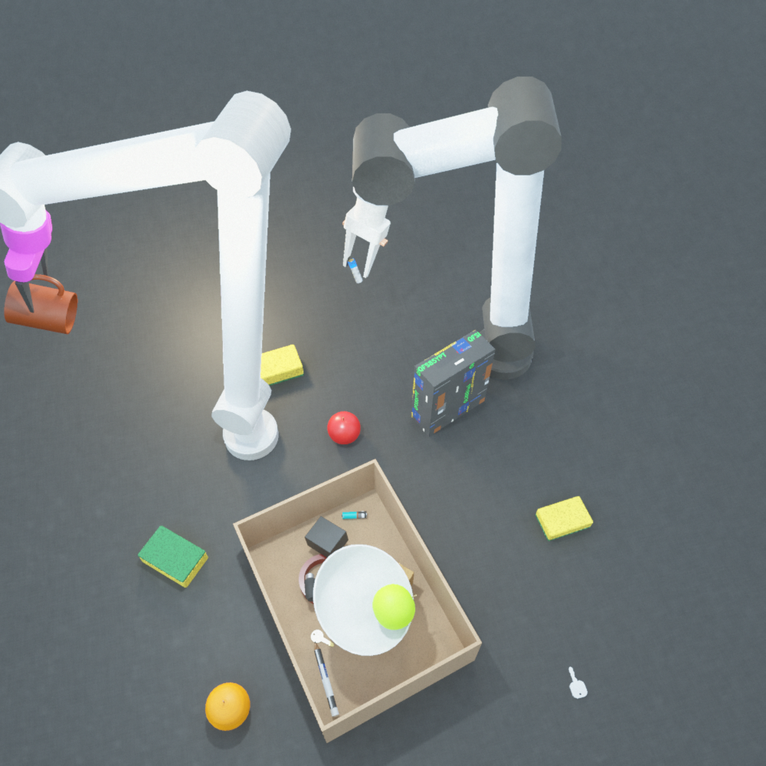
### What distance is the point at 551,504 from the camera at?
about 1.51 m

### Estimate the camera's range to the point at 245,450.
about 1.54 m

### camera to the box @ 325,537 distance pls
about 1.39 m

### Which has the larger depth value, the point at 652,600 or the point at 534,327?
the point at 534,327

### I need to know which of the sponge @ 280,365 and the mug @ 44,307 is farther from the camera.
the sponge

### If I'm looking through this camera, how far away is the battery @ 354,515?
about 1.48 m

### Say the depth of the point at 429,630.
about 1.36 m

